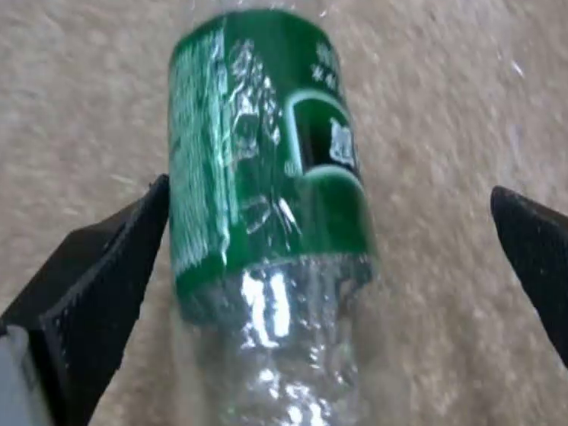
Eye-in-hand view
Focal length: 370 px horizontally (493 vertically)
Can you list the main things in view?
A labelled bottle, two gripper fingers, a speckled surface
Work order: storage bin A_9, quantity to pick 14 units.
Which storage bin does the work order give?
The work order gives storage bin A_9.
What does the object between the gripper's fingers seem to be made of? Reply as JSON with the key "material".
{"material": "clear plastic"}
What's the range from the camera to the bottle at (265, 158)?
Along the camera's viewing axis, the bottle at (265, 158) is 4.0 inches out.
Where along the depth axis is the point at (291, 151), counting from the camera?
As far as I can tell, the point at (291, 151) is 4.0 inches from the camera.
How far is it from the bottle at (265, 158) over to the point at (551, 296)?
From the bottle at (265, 158) to the point at (551, 296) it is 3.1 inches.
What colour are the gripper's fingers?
Black
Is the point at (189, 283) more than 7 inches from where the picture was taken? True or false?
false
